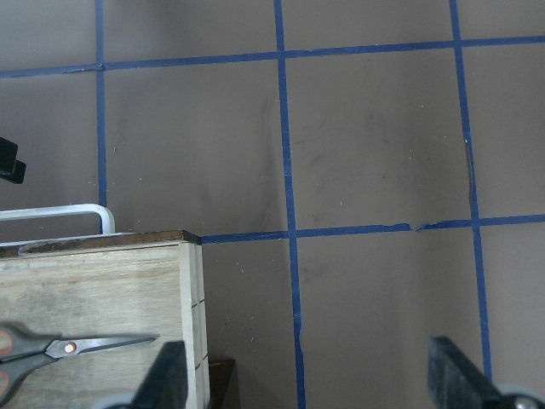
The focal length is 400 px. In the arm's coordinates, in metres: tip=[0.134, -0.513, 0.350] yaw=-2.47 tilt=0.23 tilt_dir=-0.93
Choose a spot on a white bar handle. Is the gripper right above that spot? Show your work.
White bar handle: at (89, 208)
Spot straight below the gripper: (286, 284)
Offset right in the image ≈ -0.183 m
Offset up in the image ≈ 0.085 m
Image right, in the arm's axes = (cos(yaw), sin(yaw)) = (cos(-2.47), sin(-2.47)) = (-0.783, -0.622)
Image up, in the arm's axes = (-sin(yaw), cos(yaw)) = (0.622, -0.783)
Move = offset right · image right + offset up · image up = -0.183 · (-0.783, -0.622) + 0.085 · (0.622, -0.783) = (0.196, 0.047) m
Target = tip + move = (0.134, -0.513) + (0.196, 0.047) = (0.330, -0.466) m
Distance to move = √(0.196² + 0.047²) = 0.202 m
Lined up (within 0.02 m)? 0.202 ≥ 0.02, so no
